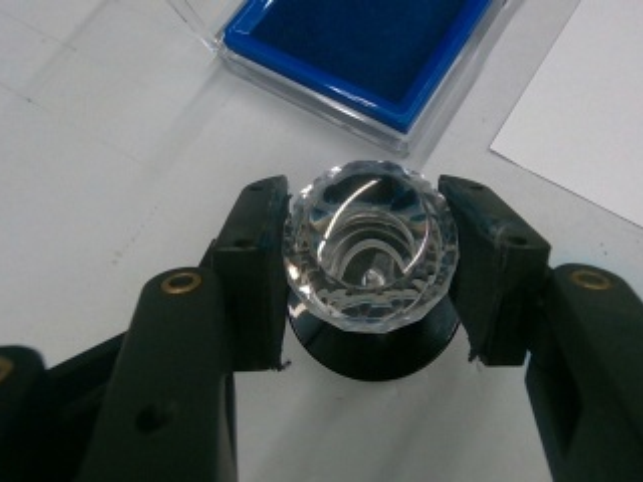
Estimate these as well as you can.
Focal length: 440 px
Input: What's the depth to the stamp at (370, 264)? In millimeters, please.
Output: 98
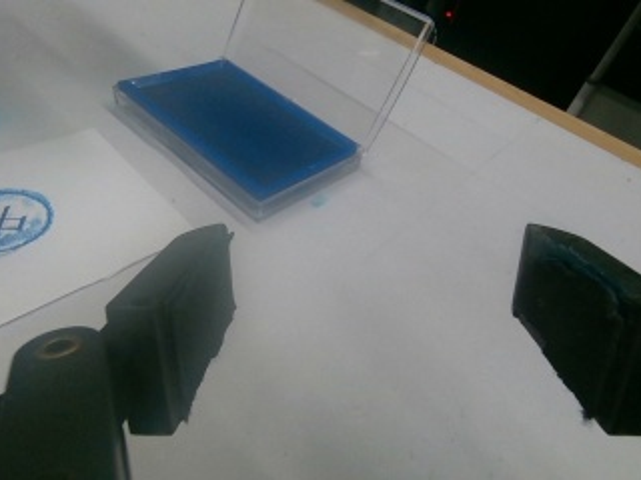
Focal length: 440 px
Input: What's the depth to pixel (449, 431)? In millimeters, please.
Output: 168
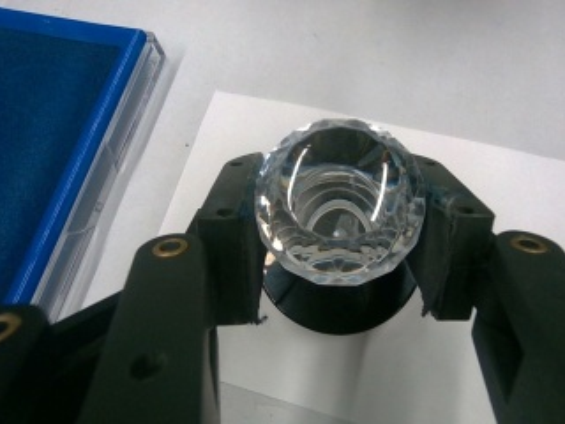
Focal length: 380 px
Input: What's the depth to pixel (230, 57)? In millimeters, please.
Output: 166
